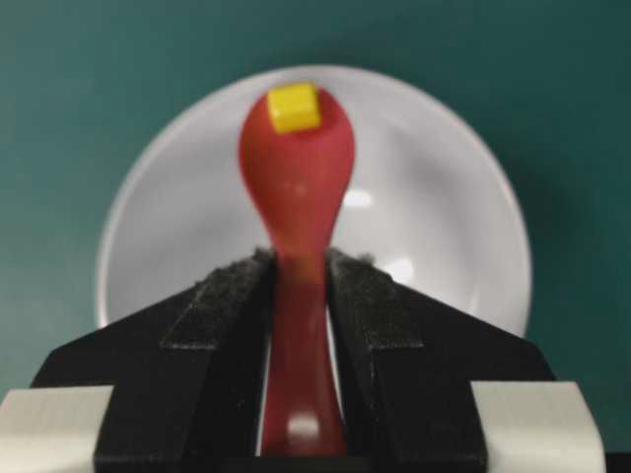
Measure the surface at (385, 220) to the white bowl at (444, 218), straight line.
2.7 cm or so.
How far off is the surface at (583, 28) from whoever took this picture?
30.6 cm from the camera.
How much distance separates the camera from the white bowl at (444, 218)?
Somewhere near 26.6 cm.
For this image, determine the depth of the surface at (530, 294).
Roughly 27.9 cm from the viewpoint.
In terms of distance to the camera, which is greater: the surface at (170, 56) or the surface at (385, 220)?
The surface at (170, 56).
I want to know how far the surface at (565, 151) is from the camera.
About 29.2 cm from the camera.
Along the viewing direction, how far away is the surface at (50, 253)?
Approximately 31.8 cm.
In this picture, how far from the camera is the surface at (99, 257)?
The depth is 31.3 cm.
